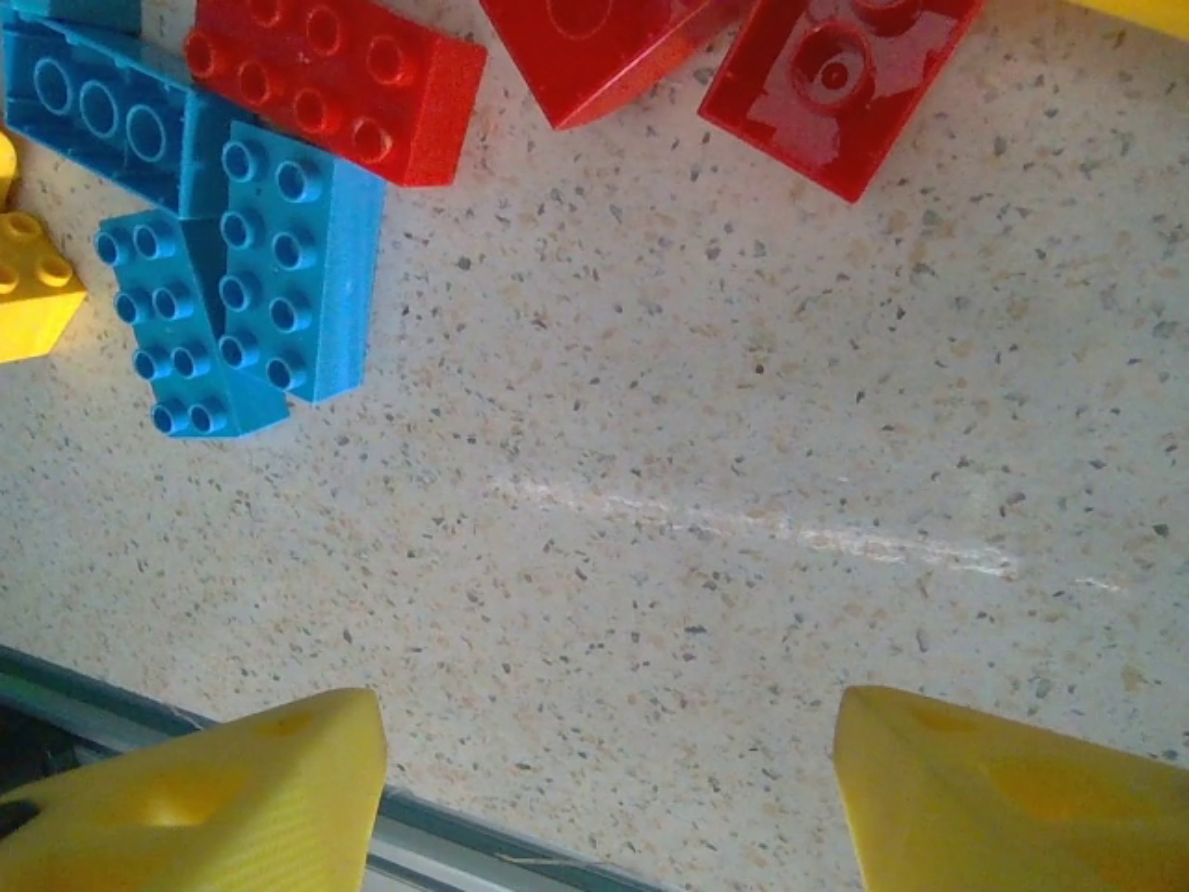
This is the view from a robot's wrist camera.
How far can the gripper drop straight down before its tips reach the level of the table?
9.0 cm
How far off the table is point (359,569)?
0.0 cm
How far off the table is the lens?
15.8 cm
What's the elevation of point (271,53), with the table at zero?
2.0 cm
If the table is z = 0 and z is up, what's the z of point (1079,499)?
0.0 cm
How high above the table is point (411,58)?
2.2 cm
